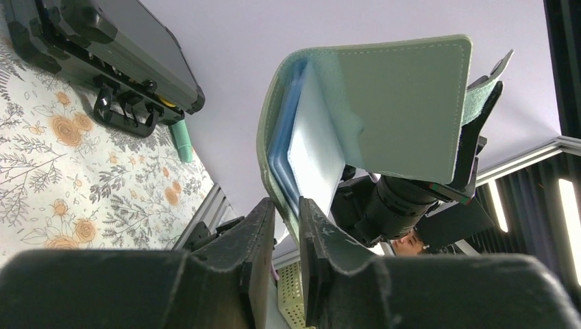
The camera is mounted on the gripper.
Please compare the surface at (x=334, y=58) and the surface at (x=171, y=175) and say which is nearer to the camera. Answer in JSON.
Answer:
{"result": "surface at (x=334, y=58)"}
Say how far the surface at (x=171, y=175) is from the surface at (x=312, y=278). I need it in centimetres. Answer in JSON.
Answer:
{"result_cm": 58.6}
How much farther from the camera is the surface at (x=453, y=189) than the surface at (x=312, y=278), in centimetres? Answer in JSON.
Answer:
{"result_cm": 13.8}
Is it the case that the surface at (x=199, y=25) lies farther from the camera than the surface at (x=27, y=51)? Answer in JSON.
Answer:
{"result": true}
